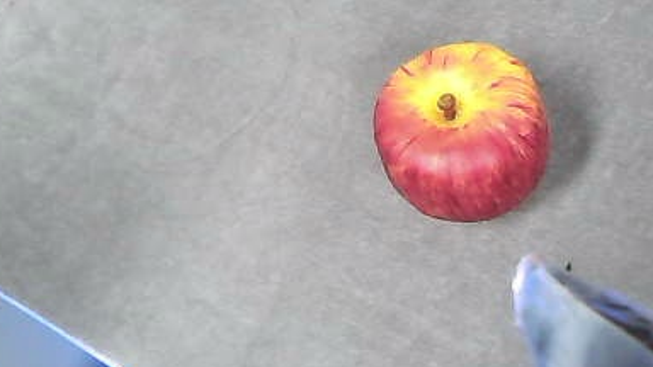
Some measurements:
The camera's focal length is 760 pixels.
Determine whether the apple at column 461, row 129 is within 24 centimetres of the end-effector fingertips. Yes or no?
yes
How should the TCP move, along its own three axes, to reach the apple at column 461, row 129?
right: 7.9 centimetres / down: 3.5 centimetres / forward: 16.2 centimetres
